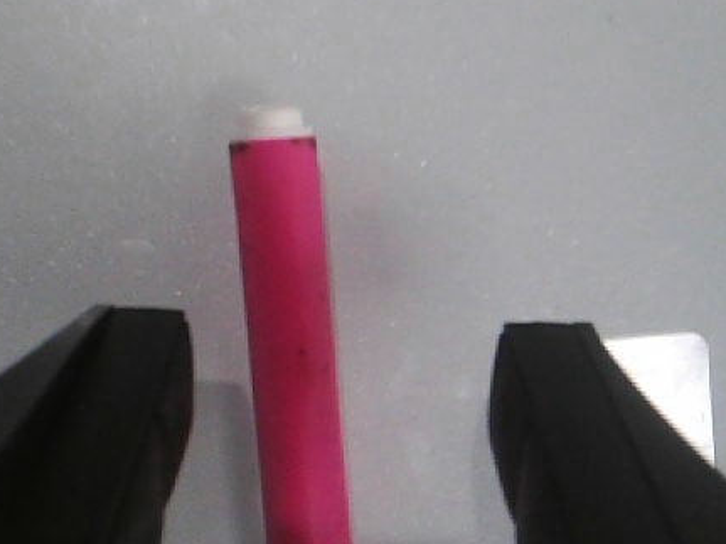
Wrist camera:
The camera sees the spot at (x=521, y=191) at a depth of 160 mm.
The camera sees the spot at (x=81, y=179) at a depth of 151 mm.
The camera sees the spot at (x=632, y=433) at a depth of 90 mm.
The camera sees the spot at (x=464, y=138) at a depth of 157 mm.
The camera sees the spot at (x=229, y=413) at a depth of 160 mm.
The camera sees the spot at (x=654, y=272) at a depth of 164 mm.
